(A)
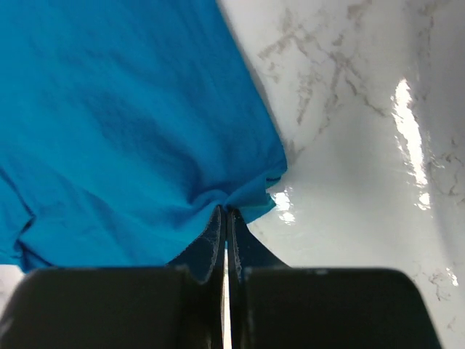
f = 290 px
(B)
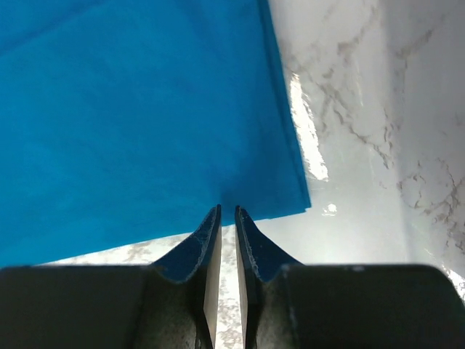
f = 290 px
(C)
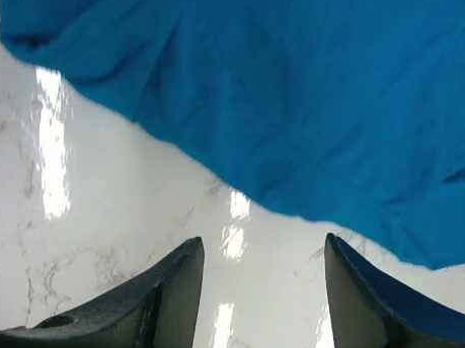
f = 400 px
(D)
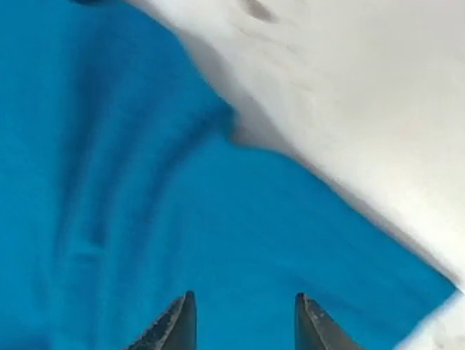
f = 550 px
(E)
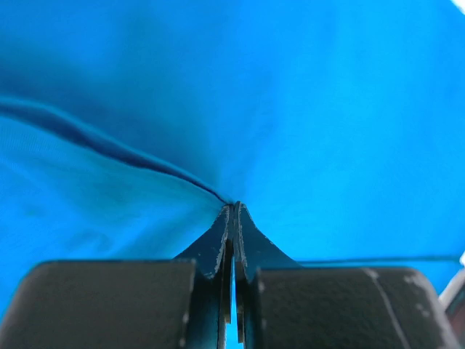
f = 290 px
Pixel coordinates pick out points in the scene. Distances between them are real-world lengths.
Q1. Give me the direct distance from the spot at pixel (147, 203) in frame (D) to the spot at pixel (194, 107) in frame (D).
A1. About 2 in

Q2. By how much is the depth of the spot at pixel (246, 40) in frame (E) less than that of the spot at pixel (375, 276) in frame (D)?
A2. 2 in

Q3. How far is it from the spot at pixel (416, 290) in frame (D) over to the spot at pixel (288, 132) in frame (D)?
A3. About 3 in

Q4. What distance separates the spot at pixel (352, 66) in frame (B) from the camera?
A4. About 5 in

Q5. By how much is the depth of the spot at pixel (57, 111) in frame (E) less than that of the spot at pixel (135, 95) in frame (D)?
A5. 3 in

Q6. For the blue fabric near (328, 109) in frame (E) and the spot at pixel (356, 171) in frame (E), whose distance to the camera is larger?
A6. The spot at pixel (356, 171) in frame (E)

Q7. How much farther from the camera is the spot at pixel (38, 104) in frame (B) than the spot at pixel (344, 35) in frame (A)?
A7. 1 in

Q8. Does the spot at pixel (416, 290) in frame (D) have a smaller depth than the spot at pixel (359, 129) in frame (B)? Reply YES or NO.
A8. NO

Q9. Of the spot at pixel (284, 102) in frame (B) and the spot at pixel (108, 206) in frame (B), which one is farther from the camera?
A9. The spot at pixel (108, 206) in frame (B)

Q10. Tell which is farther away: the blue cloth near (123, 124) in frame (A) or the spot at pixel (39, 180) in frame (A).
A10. The spot at pixel (39, 180) in frame (A)

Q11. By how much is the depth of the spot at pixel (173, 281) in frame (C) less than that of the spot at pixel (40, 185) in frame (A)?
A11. 6 in

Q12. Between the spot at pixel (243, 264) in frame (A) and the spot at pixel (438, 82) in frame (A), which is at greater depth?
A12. The spot at pixel (438, 82) in frame (A)

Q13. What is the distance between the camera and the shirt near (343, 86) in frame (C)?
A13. About 9 in

